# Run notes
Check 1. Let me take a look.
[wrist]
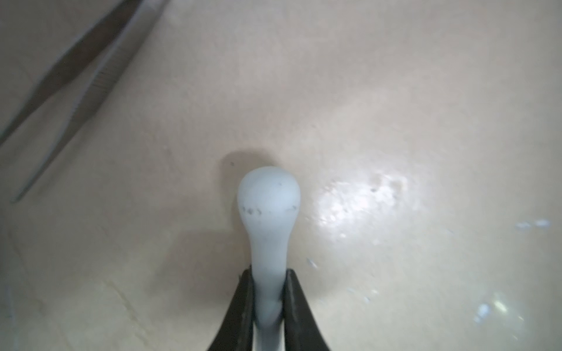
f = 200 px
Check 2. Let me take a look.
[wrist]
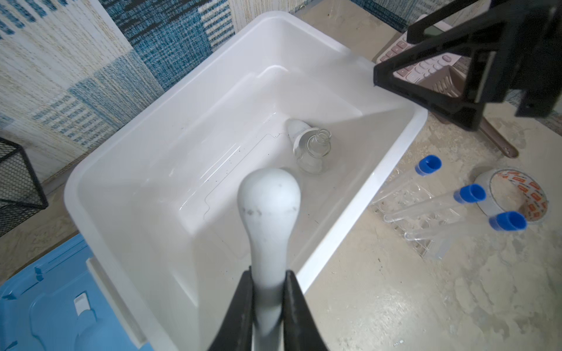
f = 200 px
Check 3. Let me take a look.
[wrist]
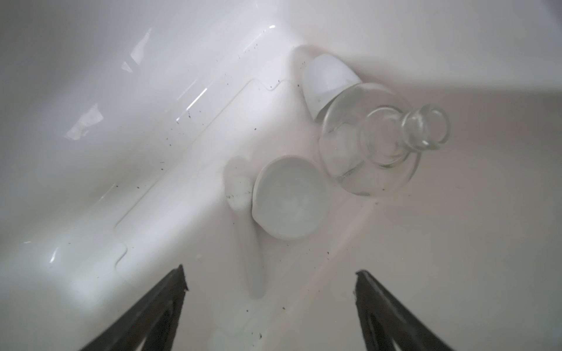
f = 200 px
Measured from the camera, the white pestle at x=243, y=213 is 16 centimeters away.
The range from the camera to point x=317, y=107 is 15 centimeters.
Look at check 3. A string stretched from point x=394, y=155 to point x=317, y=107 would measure 6 centimeters.
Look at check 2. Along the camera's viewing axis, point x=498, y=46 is 10 centimeters out.
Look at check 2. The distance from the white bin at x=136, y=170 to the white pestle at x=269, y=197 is 25 centimeters.
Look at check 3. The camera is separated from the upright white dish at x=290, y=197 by 16 centimeters.
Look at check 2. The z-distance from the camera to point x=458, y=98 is 13 centimeters.
